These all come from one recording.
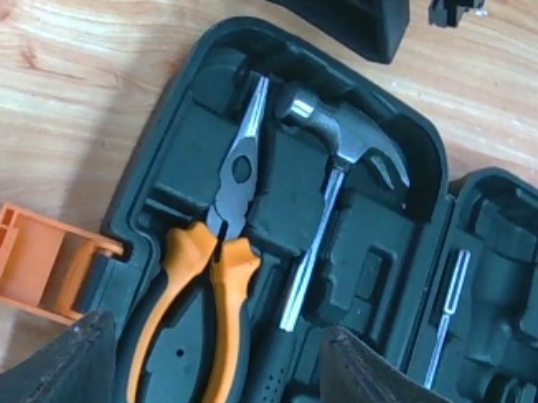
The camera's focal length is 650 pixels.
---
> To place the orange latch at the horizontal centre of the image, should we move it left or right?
right
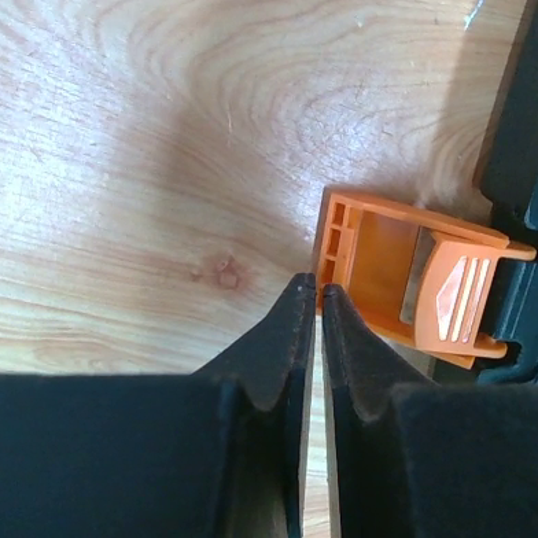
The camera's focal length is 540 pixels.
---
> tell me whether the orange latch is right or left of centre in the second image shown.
right
